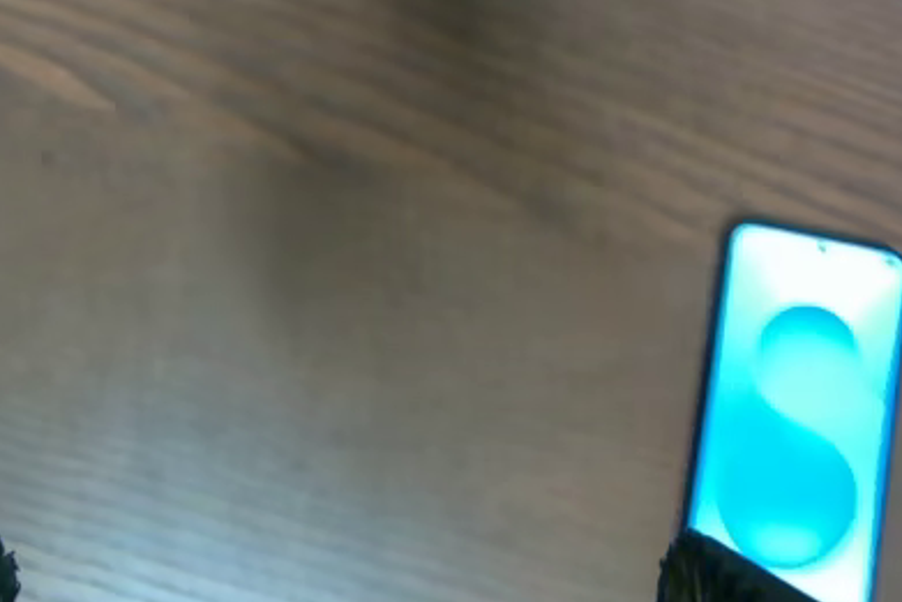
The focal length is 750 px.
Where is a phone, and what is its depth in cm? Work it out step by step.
Pixel: (794, 423)
Opposite edges: (699, 407), (891, 433)
Size in pixels = sqrt((891 - 699)**2 + (433 - 407)**2) = 194 px
Physical size ~ 7.6 cm
Distance = focal length * physical size / size in pixels = 750 * 7.6 / 194 = 29.4 cm
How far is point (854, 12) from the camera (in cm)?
30.9
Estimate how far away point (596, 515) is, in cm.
28.3
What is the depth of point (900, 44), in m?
0.309
